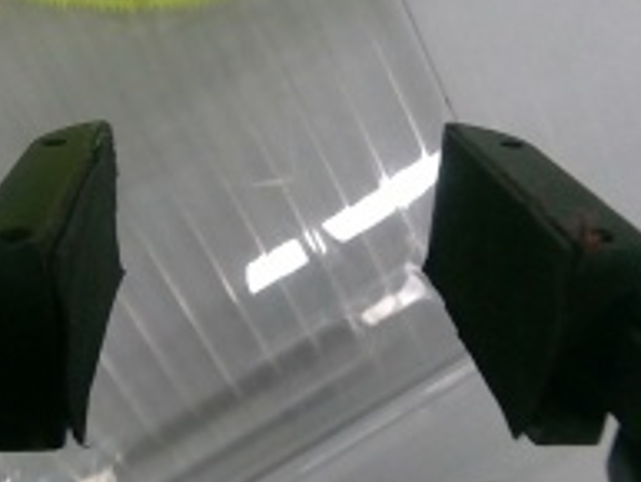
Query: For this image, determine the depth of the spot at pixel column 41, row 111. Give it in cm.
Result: 13.7
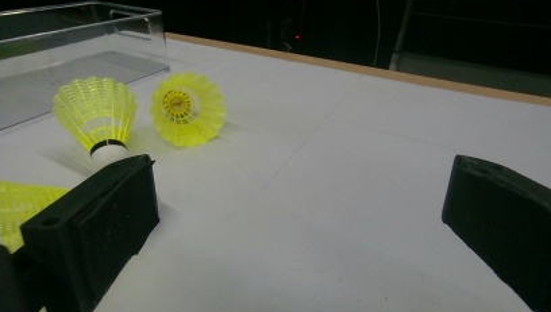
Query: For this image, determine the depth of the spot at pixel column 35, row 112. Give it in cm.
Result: 29.6
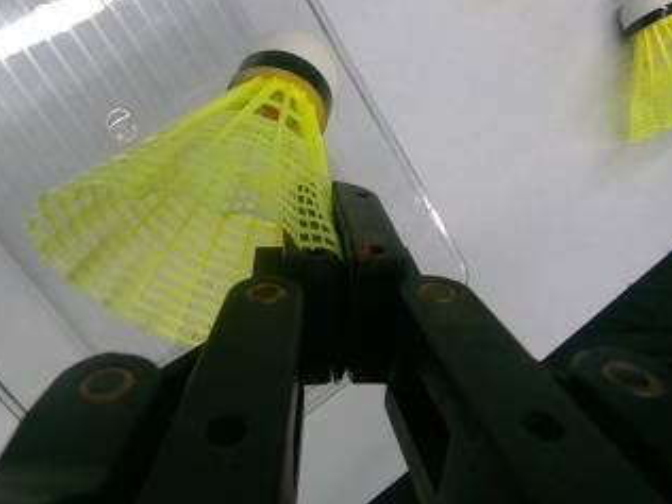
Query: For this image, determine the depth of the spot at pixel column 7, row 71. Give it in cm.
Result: 18.6
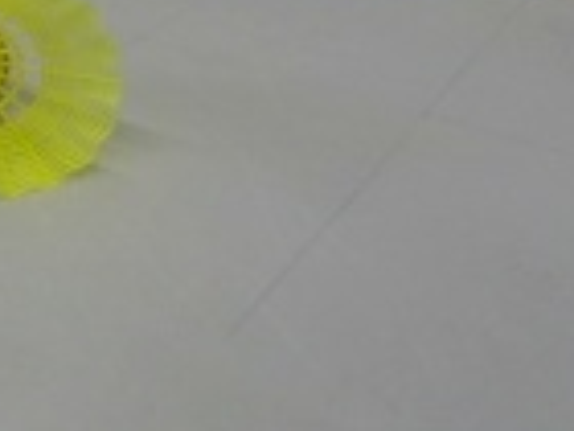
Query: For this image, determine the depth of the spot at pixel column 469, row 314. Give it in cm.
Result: 22.7
